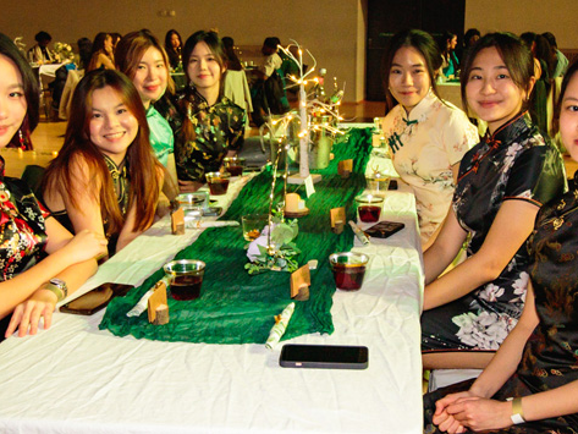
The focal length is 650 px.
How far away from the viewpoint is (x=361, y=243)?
7.23 ft

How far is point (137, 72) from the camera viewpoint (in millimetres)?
3448

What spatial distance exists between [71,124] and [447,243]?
60.6 inches

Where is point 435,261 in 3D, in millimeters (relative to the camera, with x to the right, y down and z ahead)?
(559, 168, 2477)

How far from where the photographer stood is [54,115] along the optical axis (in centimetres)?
1166

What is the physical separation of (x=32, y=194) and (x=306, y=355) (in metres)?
1.16

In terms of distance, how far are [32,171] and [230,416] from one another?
7.48 feet

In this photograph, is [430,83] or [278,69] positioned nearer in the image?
[430,83]

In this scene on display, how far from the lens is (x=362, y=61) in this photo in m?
13.4

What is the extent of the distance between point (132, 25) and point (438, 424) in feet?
45.2

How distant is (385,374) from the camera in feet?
4.33

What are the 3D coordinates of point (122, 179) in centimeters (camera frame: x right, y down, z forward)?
(-70, -16, 270)

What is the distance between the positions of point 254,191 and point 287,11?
11.0 meters

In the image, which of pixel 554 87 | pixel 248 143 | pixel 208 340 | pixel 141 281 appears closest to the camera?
pixel 208 340

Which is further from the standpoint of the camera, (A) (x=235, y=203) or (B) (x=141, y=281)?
(A) (x=235, y=203)

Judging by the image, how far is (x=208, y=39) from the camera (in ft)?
12.4

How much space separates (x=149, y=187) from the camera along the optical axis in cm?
270

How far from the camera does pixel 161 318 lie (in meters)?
1.54

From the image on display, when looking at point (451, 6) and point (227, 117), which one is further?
point (451, 6)

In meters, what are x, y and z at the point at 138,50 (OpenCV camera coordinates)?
(-0.79, -0.88, 3.41)

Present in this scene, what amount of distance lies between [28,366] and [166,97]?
9.06ft

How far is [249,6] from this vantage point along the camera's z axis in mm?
13302

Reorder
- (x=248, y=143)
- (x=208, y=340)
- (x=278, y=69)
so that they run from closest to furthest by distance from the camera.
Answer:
(x=208, y=340) → (x=248, y=143) → (x=278, y=69)
